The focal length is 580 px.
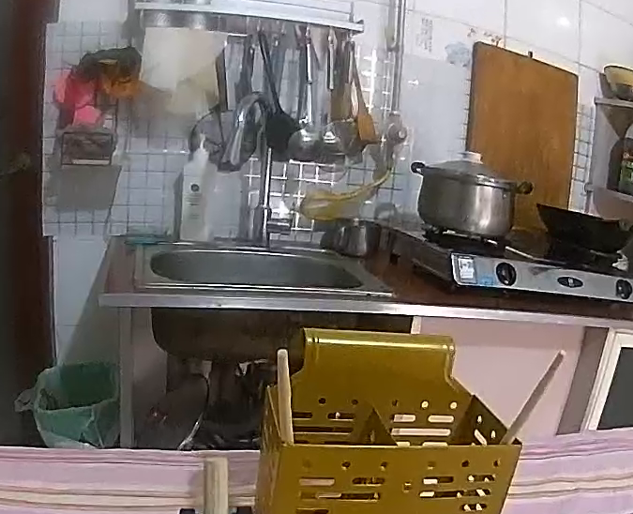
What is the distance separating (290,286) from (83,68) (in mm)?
774

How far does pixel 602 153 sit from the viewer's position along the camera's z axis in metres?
1.908

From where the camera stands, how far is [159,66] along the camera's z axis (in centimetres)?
129.7

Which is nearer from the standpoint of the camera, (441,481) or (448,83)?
(441,481)

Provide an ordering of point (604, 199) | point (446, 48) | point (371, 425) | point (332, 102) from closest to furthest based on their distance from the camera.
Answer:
point (371, 425) < point (332, 102) < point (446, 48) < point (604, 199)

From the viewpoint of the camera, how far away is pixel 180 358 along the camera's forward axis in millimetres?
1162

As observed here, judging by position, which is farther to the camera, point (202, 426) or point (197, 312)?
point (202, 426)

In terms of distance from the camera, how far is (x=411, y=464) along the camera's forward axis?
0.308 m

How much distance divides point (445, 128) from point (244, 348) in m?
0.975

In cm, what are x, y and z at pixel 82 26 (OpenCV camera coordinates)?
(-57.6, -64.0, 136.8)

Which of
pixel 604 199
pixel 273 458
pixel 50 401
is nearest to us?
pixel 273 458

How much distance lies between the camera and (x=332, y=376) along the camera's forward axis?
36.8cm

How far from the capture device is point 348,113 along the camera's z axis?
5.090ft

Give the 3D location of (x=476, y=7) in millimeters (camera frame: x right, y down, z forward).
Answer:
(526, -807, 1679)

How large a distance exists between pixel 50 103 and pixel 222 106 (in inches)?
17.96

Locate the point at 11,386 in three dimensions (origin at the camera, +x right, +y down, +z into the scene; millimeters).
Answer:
(-895, 359, 1507)

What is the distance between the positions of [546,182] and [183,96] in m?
1.186

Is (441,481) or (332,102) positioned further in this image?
(332,102)

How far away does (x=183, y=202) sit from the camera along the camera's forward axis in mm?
1489

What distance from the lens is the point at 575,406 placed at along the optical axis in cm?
141.0

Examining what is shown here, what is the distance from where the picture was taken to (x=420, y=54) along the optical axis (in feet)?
5.402

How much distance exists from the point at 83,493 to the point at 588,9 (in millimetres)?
2147

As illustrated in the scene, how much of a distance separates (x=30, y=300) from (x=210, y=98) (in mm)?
740
